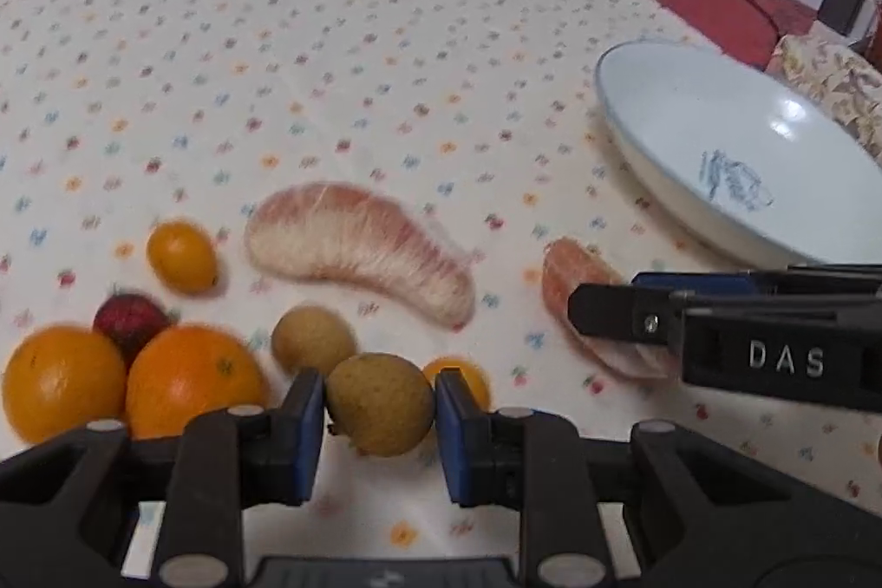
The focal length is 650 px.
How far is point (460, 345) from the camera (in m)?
0.23
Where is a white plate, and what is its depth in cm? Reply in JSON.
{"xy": [744, 162], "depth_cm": 35.3}
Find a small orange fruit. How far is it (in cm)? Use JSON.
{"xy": [195, 369], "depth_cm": 16.6}
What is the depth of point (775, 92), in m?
0.38
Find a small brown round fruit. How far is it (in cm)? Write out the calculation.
Pixel: (315, 338)
Edges: (279, 366), (340, 317)
Size in pixels = √((340 − 279)² + (366 − 317)²) = 78 px
Physical size ≈ 2.5 cm
Distance = focal length × physical size ÷ size in pixels = 650 × 2.5 ÷ 78 = 20.8 cm
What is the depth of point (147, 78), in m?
0.33
